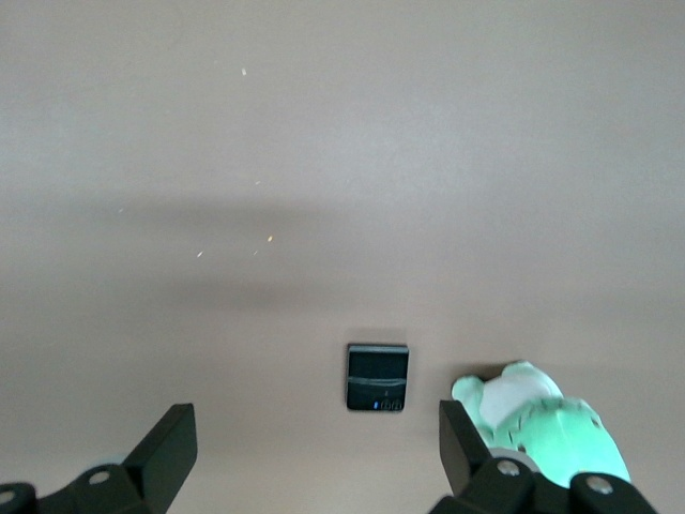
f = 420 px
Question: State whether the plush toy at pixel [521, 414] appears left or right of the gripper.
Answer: Right

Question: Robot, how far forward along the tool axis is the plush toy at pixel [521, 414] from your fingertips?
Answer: 20 cm

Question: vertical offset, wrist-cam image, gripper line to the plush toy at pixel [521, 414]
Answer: Down 11 cm

